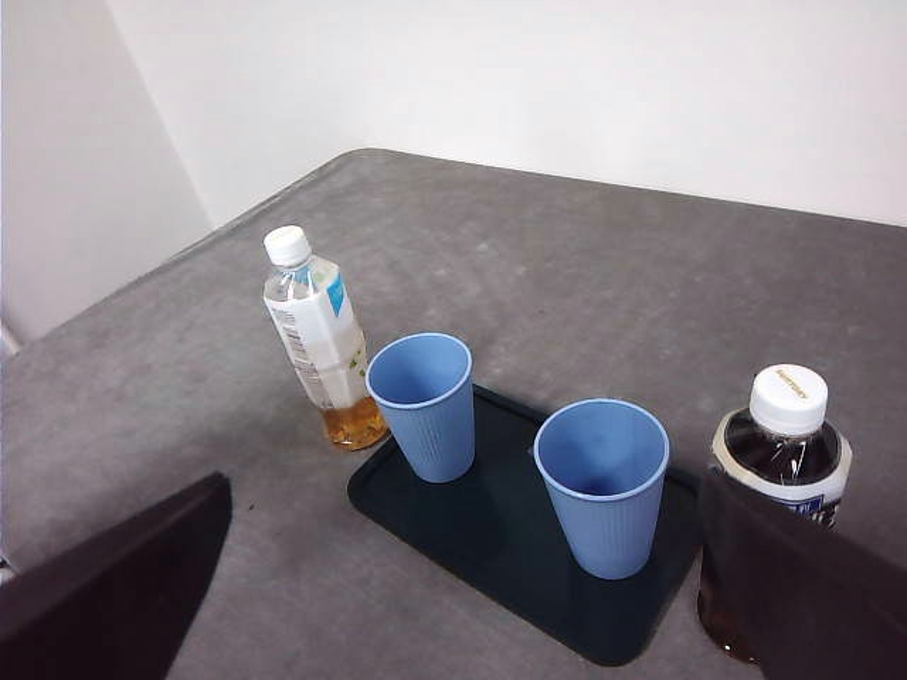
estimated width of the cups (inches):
2.9
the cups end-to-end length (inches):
4.8
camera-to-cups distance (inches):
18.2
